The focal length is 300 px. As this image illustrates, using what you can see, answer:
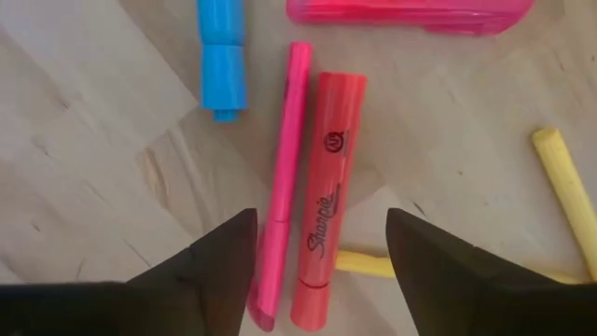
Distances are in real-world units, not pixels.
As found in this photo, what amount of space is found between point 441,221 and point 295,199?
70 millimetres

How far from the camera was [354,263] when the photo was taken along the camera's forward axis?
141 mm

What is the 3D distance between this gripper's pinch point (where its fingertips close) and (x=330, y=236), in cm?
2.3

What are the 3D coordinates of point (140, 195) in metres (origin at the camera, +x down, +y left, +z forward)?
(0.012, 0.073, 0.141)

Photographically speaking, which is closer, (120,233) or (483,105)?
(483,105)

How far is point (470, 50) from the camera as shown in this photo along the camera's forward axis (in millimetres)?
119

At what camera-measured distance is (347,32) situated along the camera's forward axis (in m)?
0.118

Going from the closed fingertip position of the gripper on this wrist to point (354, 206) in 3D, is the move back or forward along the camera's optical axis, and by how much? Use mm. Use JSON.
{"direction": "forward", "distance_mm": 31}

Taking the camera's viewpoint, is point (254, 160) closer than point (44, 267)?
Yes

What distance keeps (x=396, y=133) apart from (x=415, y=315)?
7.3 centimetres

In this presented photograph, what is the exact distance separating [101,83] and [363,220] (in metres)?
0.130

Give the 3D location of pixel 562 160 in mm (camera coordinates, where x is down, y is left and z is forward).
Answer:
(-4, -112, 125)

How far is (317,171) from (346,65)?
44 millimetres

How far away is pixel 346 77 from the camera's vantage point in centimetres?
10.9

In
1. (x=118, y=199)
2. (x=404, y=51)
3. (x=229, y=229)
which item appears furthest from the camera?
(x=118, y=199)

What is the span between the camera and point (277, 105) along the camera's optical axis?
12.7 centimetres

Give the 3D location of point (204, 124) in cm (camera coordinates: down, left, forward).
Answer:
(-1.9, 3.9, 13.1)

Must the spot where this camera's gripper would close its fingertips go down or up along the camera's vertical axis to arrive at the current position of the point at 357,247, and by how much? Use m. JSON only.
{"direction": "down", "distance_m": 0.019}

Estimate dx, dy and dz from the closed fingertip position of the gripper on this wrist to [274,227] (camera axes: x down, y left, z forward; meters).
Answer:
(0.007, 0.020, 0.023)

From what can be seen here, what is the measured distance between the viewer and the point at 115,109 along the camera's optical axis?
130mm

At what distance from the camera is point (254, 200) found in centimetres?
14.0

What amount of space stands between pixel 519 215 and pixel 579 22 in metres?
0.081

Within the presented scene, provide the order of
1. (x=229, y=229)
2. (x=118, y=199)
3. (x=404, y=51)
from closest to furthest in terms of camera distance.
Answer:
(x=229, y=229) → (x=404, y=51) → (x=118, y=199)

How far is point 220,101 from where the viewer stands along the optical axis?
111 mm

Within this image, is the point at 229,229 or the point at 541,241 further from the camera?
the point at 541,241

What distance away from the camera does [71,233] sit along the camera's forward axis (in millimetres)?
149
